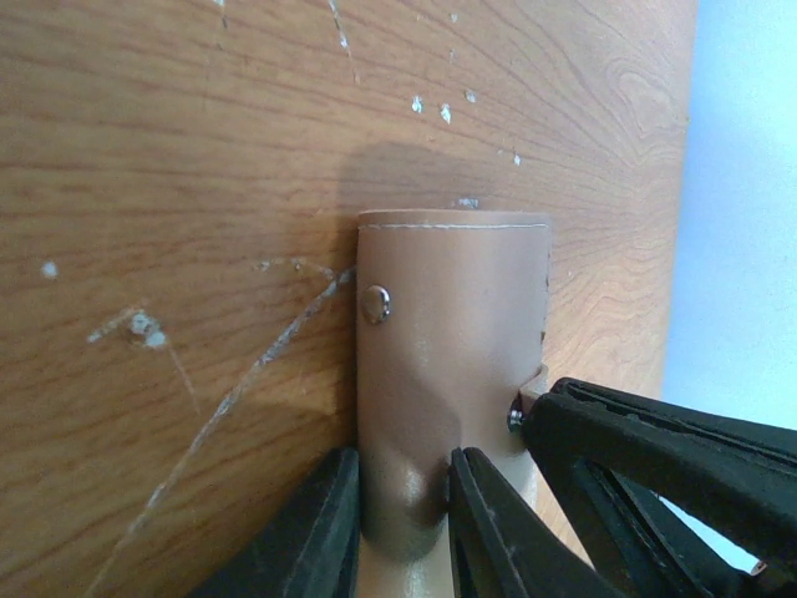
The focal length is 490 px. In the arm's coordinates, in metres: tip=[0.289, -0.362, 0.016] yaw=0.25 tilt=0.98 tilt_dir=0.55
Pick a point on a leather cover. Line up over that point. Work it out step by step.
Leather cover: pixel (446, 361)
Spot straight below the gripper: (401, 478)
Offset right in the image ≈ 0.001 m
Offset up in the image ≈ 0.025 m
Image right, in the arm's axes = (cos(yaw), sin(yaw)) = (cos(0.25), sin(0.25)) = (0.969, 0.247)
Image up, in the arm's axes = (-sin(yaw), cos(yaw)) = (-0.247, 0.969)
Move = offset right · image right + offset up · image up = 0.001 · (0.969, 0.247) + 0.025 · (-0.247, 0.969) = (-0.005, 0.024) m
New position = tip + move = (0.289, -0.362) + (-0.005, 0.024) = (0.284, -0.338) m
Length of the move = √((-0.005)² + 0.024²) = 0.025 m
Lined up before the move (within 0.02 m)? 0.025 ≥ 0.02, so no
